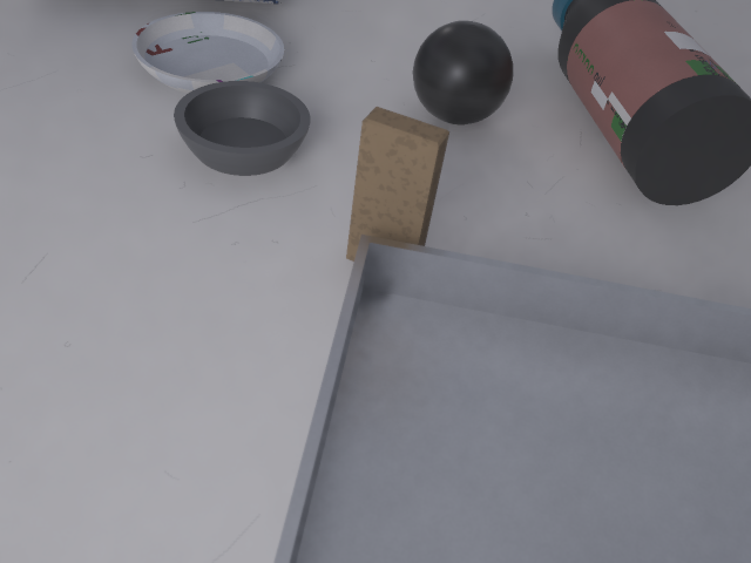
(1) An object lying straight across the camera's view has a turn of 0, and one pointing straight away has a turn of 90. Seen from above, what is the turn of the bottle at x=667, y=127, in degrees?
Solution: 82°.
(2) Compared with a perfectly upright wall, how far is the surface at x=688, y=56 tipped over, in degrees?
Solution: 85°.
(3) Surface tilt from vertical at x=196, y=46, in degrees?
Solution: 90°.
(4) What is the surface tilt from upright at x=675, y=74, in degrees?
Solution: 63°.
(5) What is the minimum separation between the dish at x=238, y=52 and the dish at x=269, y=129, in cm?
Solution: 0.6 centimetres.
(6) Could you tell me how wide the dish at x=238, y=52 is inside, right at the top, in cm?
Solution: 6.2 centimetres.
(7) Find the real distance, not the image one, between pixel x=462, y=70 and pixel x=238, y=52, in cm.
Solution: 11.3 centimetres.
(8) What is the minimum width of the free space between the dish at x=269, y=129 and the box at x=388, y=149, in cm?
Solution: 4.5 centimetres.
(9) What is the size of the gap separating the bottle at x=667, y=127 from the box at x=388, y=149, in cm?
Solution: 9.5 centimetres.
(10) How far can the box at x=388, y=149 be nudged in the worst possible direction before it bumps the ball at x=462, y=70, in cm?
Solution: 8.0 centimetres.
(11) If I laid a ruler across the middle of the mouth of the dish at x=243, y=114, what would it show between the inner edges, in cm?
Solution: 4.4 centimetres.
